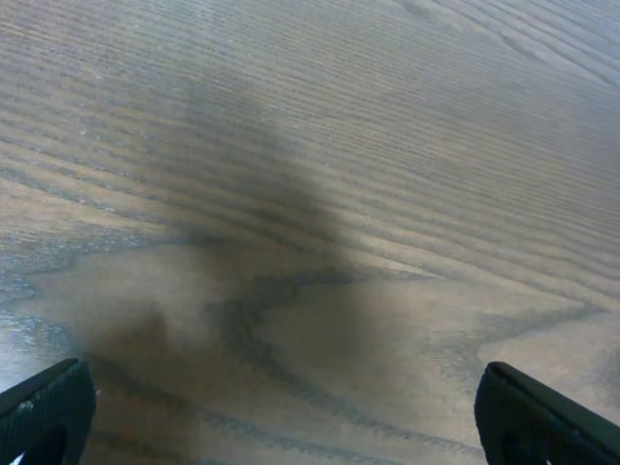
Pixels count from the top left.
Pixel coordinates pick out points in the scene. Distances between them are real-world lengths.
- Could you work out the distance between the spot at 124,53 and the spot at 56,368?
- Around 0.162 metres.
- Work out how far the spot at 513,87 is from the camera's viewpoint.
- I'd say 0.290 metres.
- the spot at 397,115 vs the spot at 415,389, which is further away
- The spot at 397,115 sits farther back.
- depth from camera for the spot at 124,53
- I'd estimate 0.193 metres.
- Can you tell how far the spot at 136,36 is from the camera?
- 0.199 metres or so.
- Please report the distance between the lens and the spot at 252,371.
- The camera is 0.165 metres from the spot at 252,371.
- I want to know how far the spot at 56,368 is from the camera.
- The camera is 0.083 metres from the spot at 56,368.
